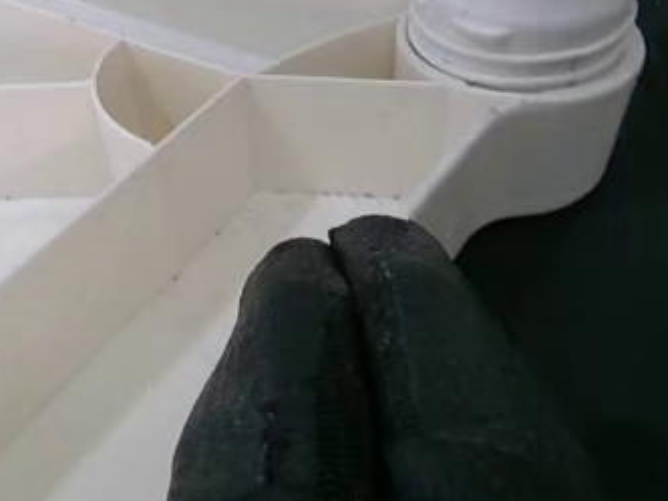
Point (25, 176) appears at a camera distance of 20.8 cm.
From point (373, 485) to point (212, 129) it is 13.4 cm.
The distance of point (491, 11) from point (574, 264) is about 6.4 cm.
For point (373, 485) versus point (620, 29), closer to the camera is point (373, 485).
